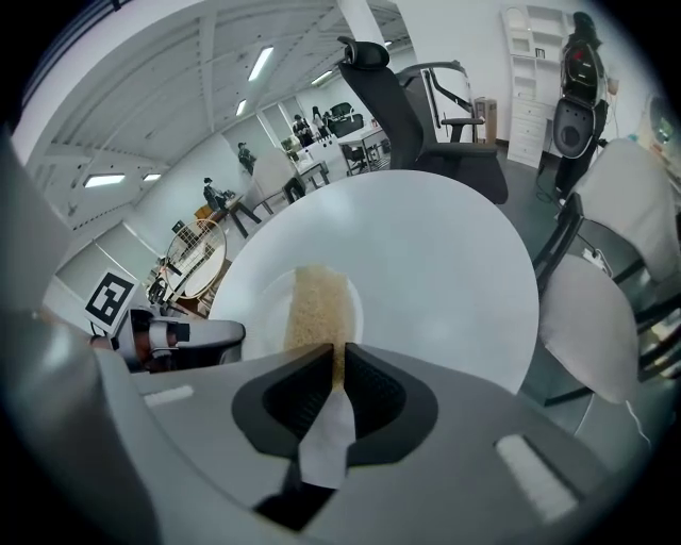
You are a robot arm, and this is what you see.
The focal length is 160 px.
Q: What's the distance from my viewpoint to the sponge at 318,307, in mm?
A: 125 mm
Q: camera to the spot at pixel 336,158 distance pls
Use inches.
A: 146.0 in
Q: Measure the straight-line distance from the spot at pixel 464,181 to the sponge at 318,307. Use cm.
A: 72.3 cm
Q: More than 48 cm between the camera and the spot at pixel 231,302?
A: no
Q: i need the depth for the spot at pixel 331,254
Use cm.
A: 25.3 cm
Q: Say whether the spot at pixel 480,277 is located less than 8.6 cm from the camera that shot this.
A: no
